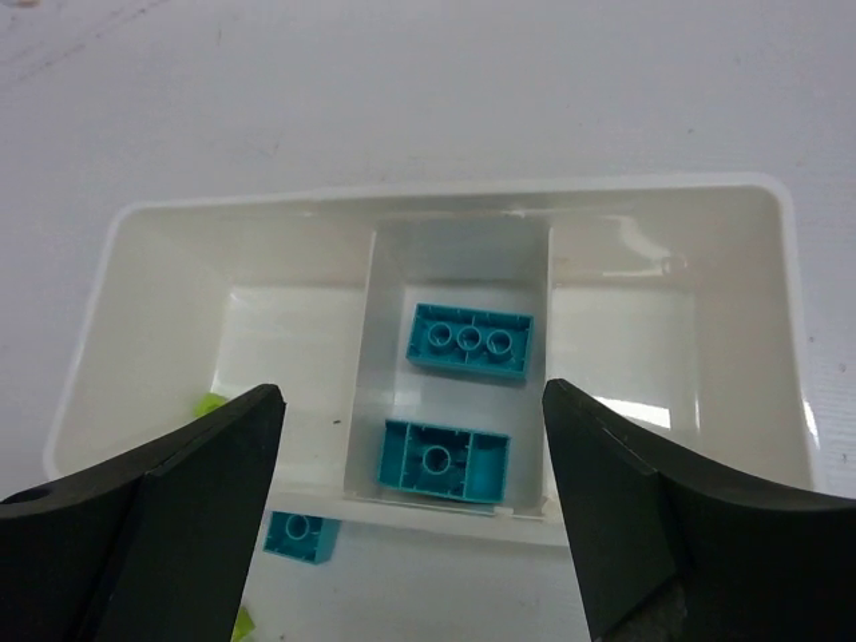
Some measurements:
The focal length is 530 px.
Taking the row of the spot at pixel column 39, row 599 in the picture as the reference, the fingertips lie above it.
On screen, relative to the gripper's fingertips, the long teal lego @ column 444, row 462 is lower.
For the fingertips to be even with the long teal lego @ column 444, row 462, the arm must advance 2.9 centimetres.
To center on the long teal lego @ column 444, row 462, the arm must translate right.
